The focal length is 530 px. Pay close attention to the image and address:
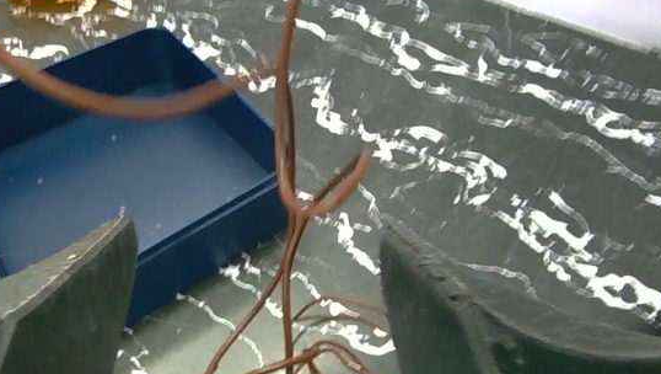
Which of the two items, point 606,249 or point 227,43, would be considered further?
point 227,43

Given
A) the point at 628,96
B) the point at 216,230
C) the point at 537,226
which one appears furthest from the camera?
the point at 628,96

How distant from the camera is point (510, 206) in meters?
0.392

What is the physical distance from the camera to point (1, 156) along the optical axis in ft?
1.220

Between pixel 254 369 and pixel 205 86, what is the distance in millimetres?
207

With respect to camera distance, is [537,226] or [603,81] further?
[603,81]

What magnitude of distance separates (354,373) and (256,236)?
0.102 meters

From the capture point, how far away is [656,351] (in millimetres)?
67

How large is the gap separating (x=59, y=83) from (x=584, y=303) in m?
0.385

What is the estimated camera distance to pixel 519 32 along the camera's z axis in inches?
20.71

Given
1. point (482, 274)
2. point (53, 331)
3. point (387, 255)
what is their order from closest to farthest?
point (53, 331) < point (387, 255) < point (482, 274)

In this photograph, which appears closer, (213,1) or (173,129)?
(173,129)

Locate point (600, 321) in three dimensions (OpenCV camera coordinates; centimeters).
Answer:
(16.0, 8.0, 34.2)

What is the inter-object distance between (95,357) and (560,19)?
0.561 meters

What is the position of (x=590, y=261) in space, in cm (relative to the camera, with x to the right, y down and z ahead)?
(16.7, 4.8, 36.9)

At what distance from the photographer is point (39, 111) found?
1.234ft

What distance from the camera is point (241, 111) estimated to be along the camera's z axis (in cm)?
36.4

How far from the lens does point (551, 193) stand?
40.2 centimetres

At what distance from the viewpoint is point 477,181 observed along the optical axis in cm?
40.4

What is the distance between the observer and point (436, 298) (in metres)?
0.106

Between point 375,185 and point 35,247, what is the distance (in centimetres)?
23.8

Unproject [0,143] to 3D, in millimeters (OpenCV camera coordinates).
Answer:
(-248, -33, 369)

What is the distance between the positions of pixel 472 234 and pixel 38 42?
1.358ft
